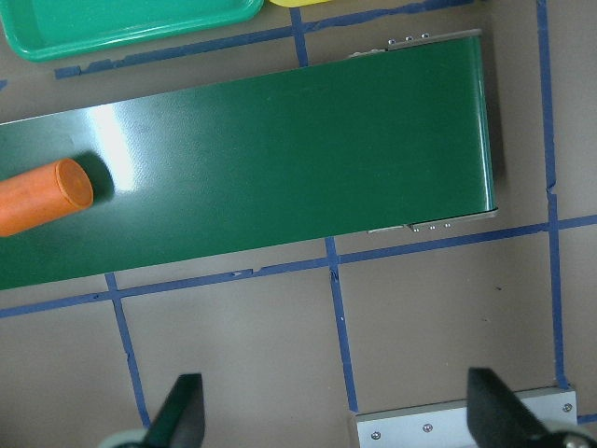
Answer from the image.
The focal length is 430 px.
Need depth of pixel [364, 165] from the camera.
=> Roughly 37.9 centimeters.
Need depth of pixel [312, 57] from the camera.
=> Roughly 43.1 centimeters.
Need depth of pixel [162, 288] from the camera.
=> Roughly 48.0 centimeters.
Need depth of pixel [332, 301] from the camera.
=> Roughly 48.0 centimeters.
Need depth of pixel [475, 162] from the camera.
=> Roughly 37.7 centimeters.
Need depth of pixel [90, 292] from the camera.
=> Roughly 48.2 centimeters.
